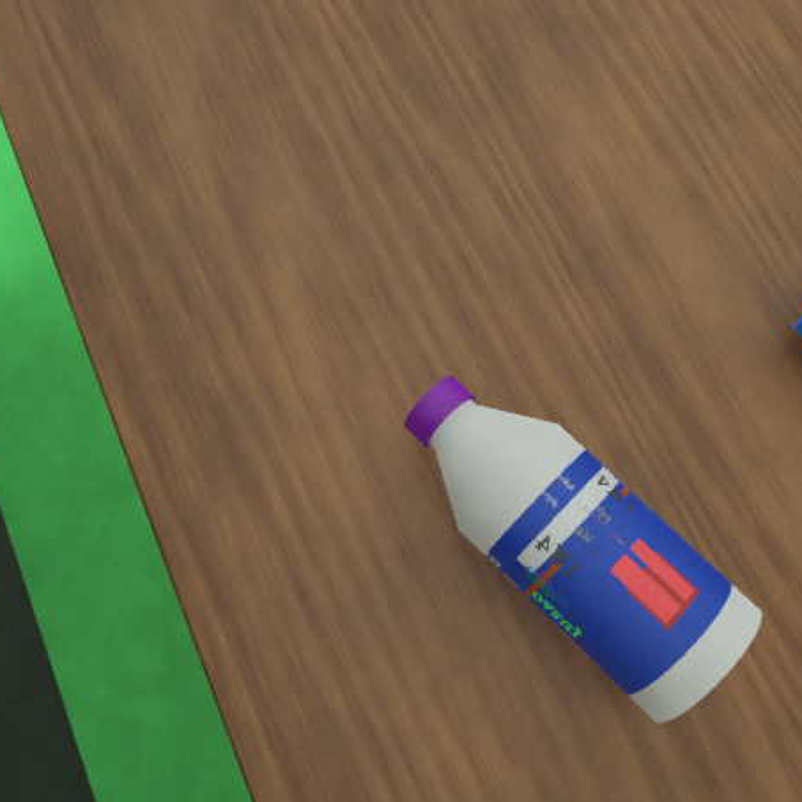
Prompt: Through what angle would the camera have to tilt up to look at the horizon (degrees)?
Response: 74 degrees

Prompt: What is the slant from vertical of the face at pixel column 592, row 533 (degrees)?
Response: 88 degrees

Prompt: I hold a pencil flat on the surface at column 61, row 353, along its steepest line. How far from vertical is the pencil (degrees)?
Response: 90 degrees

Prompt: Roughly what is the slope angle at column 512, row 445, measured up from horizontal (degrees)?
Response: 32 degrees

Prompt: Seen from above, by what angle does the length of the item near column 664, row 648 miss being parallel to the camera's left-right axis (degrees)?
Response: 45 degrees

